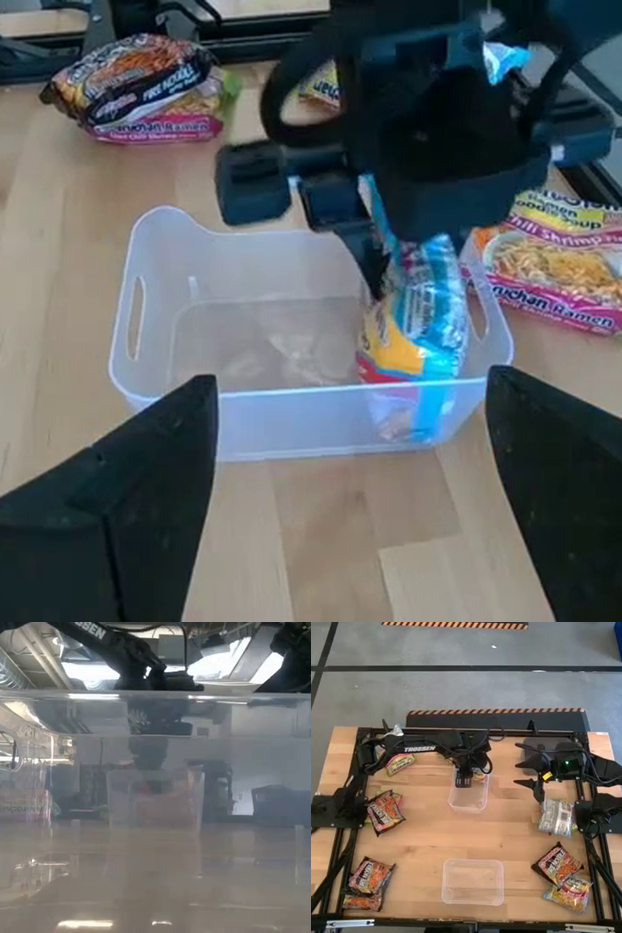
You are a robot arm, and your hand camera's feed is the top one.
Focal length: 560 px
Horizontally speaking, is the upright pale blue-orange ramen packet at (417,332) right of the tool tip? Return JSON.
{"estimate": true}
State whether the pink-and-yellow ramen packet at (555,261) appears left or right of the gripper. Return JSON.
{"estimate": "right"}
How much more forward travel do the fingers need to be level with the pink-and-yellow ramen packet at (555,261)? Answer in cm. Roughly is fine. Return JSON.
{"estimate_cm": 26}
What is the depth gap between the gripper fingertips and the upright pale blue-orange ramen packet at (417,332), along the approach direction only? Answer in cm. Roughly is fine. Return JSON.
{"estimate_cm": 16}
